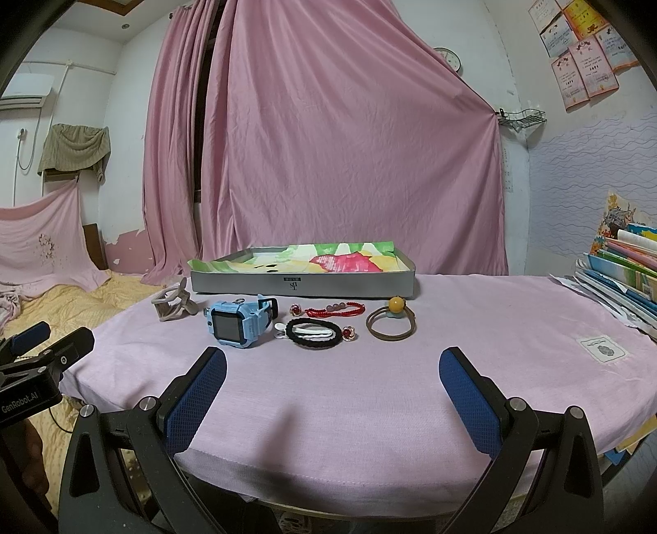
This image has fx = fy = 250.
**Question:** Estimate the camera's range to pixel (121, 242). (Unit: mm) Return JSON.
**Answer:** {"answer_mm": 1678}

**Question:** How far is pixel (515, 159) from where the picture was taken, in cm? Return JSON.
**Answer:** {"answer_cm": 101.2}

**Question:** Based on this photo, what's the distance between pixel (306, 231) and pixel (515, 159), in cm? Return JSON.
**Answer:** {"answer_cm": 123.3}

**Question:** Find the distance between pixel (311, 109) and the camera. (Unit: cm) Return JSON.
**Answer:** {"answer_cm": 106.8}

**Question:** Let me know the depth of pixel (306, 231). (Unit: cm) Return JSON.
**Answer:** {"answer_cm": 116.7}

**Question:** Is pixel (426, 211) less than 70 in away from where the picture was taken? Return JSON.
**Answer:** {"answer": true}

